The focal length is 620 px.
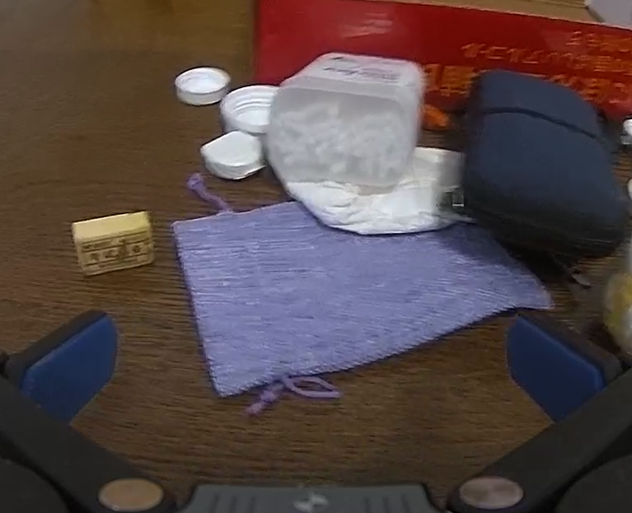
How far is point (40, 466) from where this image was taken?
6.8 cm

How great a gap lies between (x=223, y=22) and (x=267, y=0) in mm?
143

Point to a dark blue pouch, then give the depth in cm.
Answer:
(540,174), 23.1 cm

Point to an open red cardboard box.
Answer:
(491, 51)

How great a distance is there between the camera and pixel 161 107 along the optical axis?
0.35 m

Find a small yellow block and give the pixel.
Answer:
(114, 244)

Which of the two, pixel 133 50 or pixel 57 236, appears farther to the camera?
pixel 133 50

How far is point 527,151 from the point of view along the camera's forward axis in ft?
0.80

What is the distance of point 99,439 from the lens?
197 mm

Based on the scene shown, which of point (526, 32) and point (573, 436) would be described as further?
point (526, 32)

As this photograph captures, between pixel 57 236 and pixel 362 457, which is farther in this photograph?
pixel 57 236

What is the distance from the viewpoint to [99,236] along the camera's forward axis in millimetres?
238

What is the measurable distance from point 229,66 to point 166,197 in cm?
13.9

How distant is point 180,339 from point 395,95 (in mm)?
140

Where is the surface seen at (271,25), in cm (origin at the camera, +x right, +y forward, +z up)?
(-2.4, 31.7, 12.5)

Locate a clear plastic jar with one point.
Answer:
[347, 129]

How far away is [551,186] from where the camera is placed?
22.7 cm

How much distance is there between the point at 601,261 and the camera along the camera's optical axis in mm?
271

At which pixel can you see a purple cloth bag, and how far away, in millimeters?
(334, 282), 248 millimeters

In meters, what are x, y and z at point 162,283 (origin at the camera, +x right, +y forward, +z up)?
(-0.063, 0.251, -0.012)

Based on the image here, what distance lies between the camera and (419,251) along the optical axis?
0.845 feet

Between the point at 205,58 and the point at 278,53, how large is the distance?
0.09 meters
